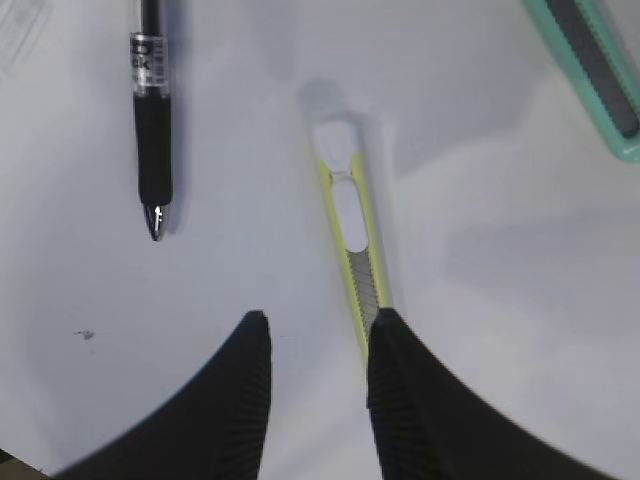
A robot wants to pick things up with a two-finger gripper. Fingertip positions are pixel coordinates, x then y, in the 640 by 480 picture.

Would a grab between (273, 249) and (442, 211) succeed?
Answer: Yes

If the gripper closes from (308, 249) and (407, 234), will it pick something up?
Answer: Yes

